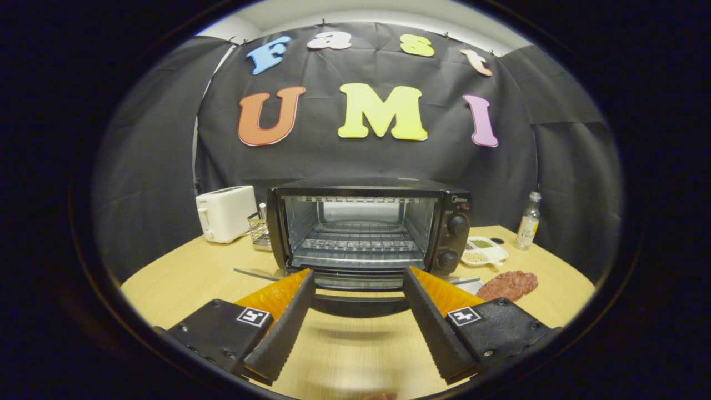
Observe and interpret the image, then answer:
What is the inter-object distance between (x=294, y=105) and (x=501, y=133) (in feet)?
3.069

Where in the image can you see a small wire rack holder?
(259, 231)

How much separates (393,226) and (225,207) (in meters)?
0.476

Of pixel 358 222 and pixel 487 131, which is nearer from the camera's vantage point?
pixel 358 222

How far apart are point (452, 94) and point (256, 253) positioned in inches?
39.25

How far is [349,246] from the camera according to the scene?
37.4cm

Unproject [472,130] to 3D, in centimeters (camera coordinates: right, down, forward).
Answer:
(47.8, -35.4, 58.7)

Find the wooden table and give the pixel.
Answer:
(178, 278)

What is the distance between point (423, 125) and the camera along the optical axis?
60.2cm

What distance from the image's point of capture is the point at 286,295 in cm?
9.6

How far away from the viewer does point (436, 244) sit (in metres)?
0.269

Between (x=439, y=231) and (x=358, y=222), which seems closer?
(x=439, y=231)

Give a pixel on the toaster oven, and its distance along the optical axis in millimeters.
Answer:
[369,228], 465 millimeters

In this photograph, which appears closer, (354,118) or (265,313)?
(265,313)

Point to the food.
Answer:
[507, 284]

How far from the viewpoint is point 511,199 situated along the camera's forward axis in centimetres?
64.3

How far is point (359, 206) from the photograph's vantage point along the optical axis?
487mm

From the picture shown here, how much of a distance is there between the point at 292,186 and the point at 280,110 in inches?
20.81

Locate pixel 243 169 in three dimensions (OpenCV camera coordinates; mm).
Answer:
(-481, -156, 604)

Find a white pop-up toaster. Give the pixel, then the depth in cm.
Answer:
[225,212], 39.1 cm

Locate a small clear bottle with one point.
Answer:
(527, 221)

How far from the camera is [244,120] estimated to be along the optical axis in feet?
1.840

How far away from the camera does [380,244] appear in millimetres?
387
